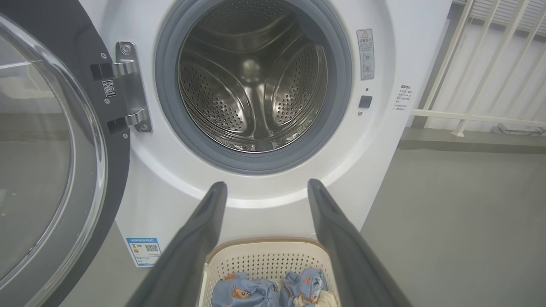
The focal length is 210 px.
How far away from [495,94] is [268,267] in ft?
6.023

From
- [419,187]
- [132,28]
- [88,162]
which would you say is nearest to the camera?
[88,162]

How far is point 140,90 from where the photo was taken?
32.2 centimetres

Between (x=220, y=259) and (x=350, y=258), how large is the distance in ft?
1.516

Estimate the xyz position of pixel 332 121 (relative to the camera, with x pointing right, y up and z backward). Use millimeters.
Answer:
(115, 82, -399)

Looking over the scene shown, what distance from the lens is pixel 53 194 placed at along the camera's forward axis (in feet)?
0.751

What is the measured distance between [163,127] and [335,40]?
0.319m

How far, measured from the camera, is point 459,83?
51.38 inches

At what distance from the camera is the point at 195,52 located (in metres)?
0.601

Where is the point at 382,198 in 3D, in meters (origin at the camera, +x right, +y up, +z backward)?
(0.464, -0.143, -0.879)

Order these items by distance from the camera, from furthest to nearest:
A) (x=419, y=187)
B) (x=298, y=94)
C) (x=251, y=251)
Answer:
1. (x=419, y=187)
2. (x=298, y=94)
3. (x=251, y=251)

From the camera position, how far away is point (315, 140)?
41.4cm

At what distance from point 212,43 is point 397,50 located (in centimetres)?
47.8

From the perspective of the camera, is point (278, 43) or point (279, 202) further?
point (278, 43)

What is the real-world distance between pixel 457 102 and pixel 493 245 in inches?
42.83

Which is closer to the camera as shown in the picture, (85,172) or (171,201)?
(85,172)

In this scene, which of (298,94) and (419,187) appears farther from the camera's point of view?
(419,187)

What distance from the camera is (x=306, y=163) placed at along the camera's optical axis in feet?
1.449

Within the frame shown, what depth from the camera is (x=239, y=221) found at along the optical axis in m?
0.470

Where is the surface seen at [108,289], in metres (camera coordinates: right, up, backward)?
(-0.388, -0.296, -0.478)

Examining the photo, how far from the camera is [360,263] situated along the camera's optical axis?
62 millimetres

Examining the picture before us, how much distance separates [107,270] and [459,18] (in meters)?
1.921

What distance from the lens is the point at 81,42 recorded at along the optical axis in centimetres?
22.2
